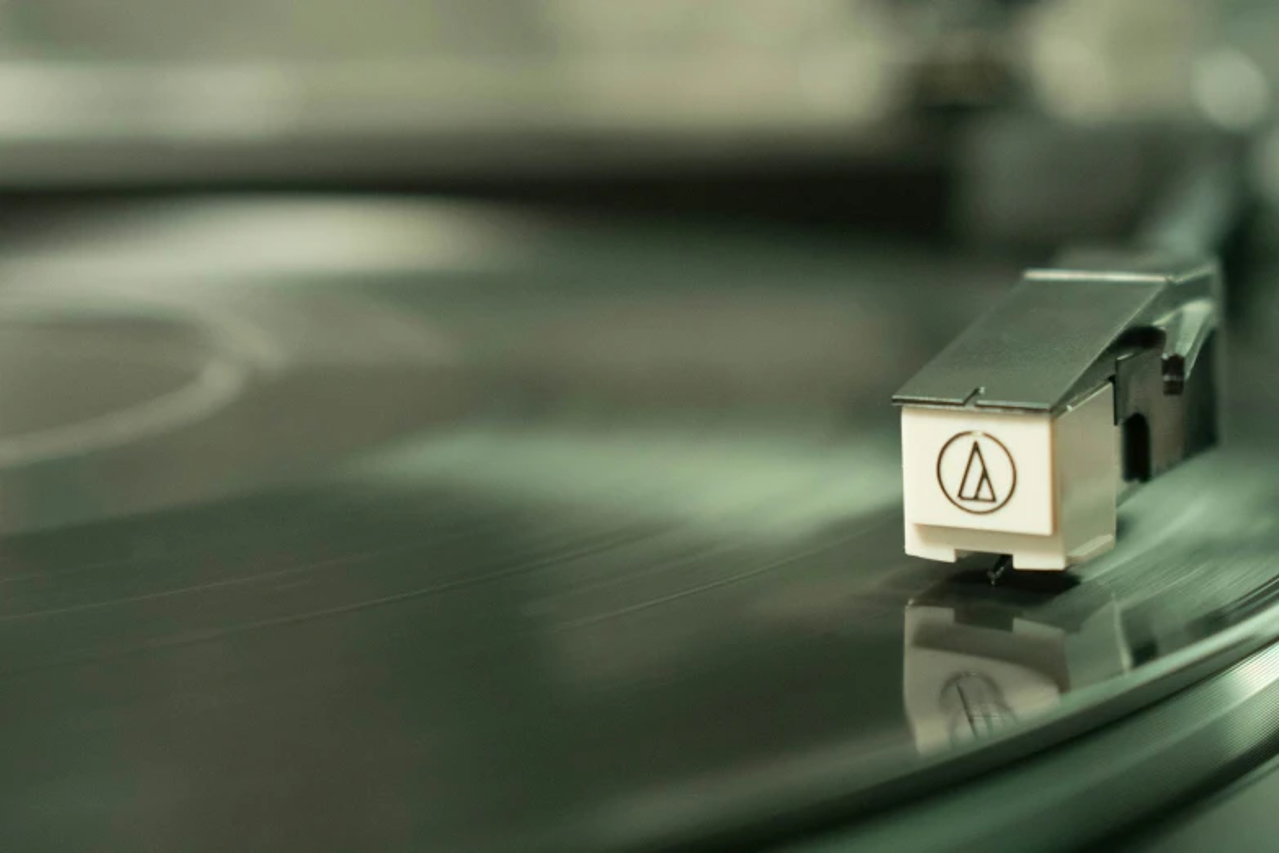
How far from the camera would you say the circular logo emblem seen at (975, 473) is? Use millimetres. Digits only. 196
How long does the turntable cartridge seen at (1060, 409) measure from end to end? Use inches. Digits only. 1.3
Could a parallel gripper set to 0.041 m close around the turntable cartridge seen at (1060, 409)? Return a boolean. true
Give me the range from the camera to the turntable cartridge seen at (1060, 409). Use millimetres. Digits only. 196
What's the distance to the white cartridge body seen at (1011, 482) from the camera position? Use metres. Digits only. 0.196
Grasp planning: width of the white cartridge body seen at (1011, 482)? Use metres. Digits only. 0.016
